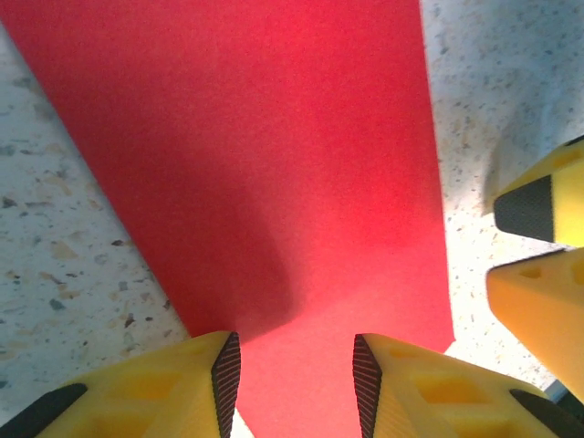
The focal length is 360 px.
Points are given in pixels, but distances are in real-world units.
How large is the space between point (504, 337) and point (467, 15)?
0.531ft

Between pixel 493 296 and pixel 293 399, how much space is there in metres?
0.071

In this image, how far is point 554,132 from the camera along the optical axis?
0.163 m

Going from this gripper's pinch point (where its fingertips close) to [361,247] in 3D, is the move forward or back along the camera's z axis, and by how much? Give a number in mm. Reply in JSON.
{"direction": "forward", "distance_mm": 23}

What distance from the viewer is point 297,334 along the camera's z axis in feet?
0.365

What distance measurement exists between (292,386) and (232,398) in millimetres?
35

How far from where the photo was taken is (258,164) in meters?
0.090

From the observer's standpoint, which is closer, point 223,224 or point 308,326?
point 223,224

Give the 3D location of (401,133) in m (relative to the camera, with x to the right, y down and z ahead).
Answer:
(0.035, -0.027, 0.113)

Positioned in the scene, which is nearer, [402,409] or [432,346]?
[402,409]

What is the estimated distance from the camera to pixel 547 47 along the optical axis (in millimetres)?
142

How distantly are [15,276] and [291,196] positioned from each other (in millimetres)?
63

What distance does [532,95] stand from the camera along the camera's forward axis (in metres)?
0.146

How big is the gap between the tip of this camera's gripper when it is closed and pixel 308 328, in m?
0.021

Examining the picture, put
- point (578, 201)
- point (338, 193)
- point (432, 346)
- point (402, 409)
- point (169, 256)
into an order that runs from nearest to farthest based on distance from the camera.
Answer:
1. point (402, 409)
2. point (169, 256)
3. point (338, 193)
4. point (578, 201)
5. point (432, 346)

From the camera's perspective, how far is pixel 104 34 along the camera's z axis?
67 millimetres

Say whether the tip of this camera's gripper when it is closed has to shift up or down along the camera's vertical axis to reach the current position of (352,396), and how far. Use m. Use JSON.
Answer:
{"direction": "down", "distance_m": 0.033}

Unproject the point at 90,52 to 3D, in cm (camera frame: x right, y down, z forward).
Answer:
(-3.8, -3.1, 6.6)

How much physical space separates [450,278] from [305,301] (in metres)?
0.074

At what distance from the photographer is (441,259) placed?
14.2cm

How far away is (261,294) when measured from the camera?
10.0 centimetres

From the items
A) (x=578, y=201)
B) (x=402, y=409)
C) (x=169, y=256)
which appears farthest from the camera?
(x=578, y=201)

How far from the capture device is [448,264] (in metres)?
0.145

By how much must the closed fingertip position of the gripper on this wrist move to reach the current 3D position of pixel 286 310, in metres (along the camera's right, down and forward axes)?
(-0.003, -0.007, 0.014)

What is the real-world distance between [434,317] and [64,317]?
134mm

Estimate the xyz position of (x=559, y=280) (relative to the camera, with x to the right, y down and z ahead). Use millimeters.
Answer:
(64, 15, 84)

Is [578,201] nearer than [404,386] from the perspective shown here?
No
